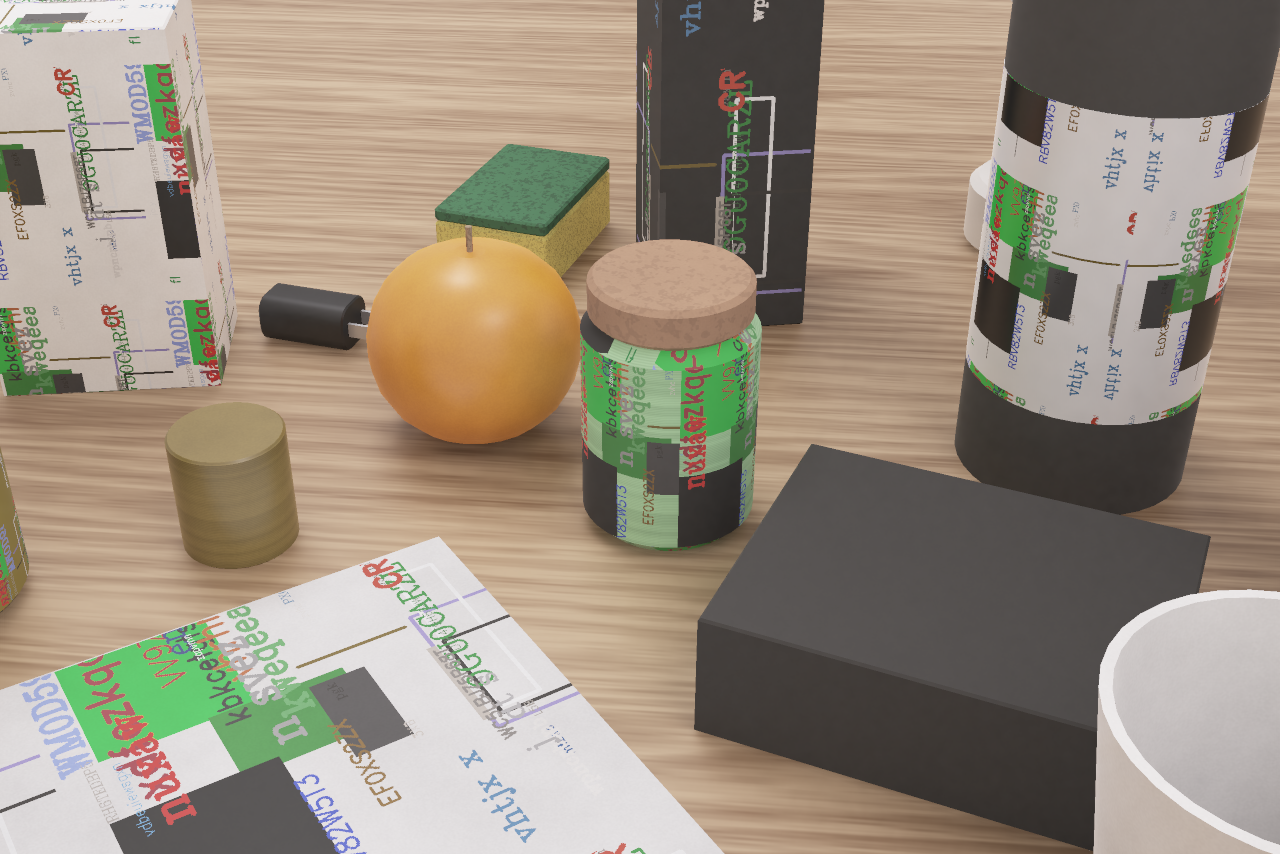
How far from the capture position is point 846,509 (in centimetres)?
50.7

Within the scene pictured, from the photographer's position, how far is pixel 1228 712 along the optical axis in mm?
391

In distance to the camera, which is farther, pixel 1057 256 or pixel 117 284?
pixel 117 284

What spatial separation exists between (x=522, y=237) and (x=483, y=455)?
0.467ft

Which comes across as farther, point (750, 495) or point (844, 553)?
point (750, 495)

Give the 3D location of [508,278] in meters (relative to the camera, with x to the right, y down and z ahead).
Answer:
(-0.049, -0.055, 0.583)

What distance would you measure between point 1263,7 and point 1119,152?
0.198 ft

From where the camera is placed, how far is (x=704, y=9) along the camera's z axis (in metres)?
0.623

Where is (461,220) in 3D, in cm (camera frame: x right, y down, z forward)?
(-8.2, -9.5, 72.3)

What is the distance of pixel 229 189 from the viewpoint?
83.2cm

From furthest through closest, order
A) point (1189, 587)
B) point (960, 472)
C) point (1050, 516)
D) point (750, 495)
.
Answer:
point (960, 472), point (750, 495), point (1050, 516), point (1189, 587)

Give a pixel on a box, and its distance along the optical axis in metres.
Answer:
[933, 635], 0.453 metres

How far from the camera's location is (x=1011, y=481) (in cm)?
58.7

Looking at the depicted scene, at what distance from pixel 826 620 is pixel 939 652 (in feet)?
0.111

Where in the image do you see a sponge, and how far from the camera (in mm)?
[532,202], 732 mm

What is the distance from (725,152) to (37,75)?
0.888ft

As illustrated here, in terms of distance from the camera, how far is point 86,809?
45.3cm

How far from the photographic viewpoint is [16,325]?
63.3cm

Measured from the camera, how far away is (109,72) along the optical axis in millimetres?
583
